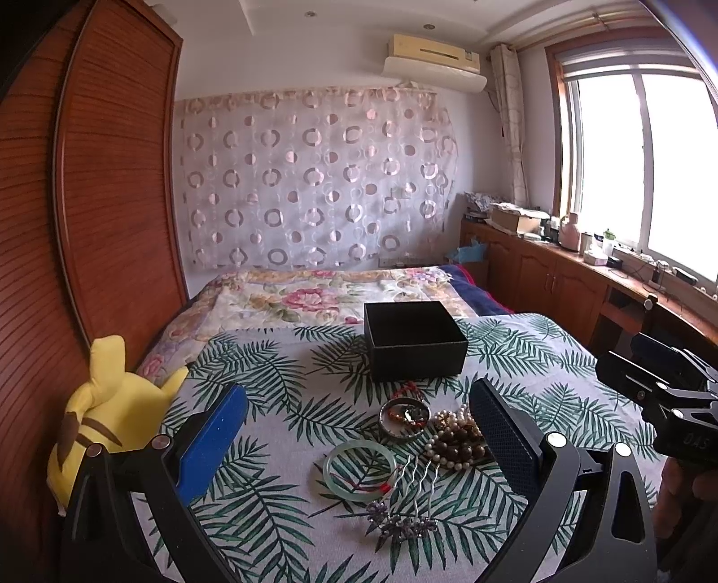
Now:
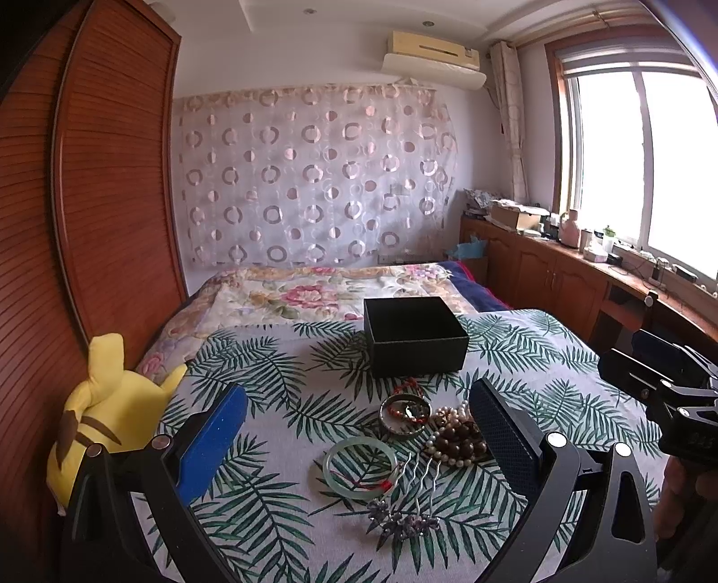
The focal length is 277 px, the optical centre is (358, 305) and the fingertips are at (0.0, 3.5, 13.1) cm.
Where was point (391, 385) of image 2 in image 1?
[391, 389]
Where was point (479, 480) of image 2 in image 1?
[477, 483]
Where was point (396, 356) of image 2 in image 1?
[395, 360]
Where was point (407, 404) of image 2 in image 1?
[407, 407]
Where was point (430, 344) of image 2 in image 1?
[430, 348]
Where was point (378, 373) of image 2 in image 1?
[378, 377]
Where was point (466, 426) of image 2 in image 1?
[464, 429]
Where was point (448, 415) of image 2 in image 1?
[447, 418]
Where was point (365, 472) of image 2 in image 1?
[365, 475]
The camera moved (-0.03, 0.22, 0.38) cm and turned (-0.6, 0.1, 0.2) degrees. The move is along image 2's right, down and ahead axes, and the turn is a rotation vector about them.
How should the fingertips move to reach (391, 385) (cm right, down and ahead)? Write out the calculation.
Match in image 1: (391, 389)
Lens distortion: small
Corrected for the turn = (391, 389) rotated by (0.6, -0.1, -0.2) degrees = (391, 386)
Parallax in y = 386 − 385 = 1 px, too small to triangulate
Depth ≈ 34.2 cm
Right of the camera ≈ 4.2 cm
Down from the camera ≈ 10.3 cm
From the fingertips = (right, down, depth) − fingertips = (4.2, 10.3, 34.2) − (0.0, 3.5, 13.1) = (4.2, 6.8, 21.1) cm
Between the fingers? no
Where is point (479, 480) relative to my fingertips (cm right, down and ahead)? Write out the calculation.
Match in image 1: (477, 483)
Lens distortion: too large to triangulate
Depth ≈ 20.8 cm
Right of the camera ≈ 11.5 cm
Down from the camera ≈ 16.9 cm
From the fingertips = (right, down, depth) − fingertips = (11.5, 16.9, 20.8) − (0.0, 3.5, 13.1) = (11.5, 13.4, 7.7) cm
Between the fingers? no
